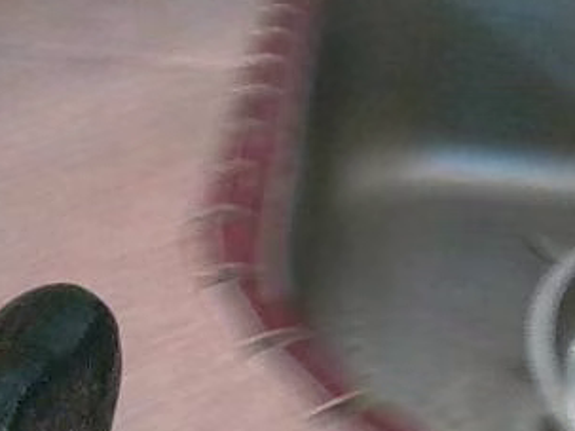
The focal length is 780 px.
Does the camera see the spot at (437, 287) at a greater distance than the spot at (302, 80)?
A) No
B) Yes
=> B
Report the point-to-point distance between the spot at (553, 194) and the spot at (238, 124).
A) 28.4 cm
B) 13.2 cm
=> A
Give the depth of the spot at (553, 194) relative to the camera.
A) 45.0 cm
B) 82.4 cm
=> A
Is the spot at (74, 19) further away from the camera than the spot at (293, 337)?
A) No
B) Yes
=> B
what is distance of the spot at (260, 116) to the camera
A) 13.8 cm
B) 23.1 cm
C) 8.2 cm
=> B
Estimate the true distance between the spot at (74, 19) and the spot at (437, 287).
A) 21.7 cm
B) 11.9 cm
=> A
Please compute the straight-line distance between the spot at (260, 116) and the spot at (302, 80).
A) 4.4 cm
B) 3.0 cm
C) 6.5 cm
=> A
